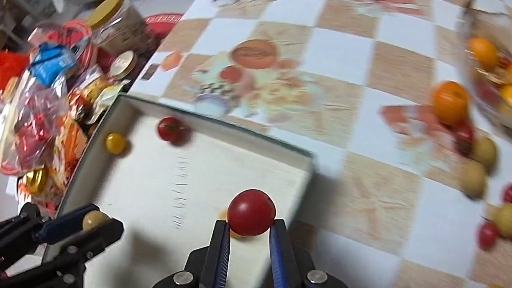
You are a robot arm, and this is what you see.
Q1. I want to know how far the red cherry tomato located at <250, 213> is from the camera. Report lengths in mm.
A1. 115 millimeters

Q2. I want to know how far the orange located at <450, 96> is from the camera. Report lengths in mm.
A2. 148 millimeters

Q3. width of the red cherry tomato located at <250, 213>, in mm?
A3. 23 millimeters

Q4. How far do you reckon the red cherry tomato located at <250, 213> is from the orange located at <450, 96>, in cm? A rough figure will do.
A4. 18 centimeters

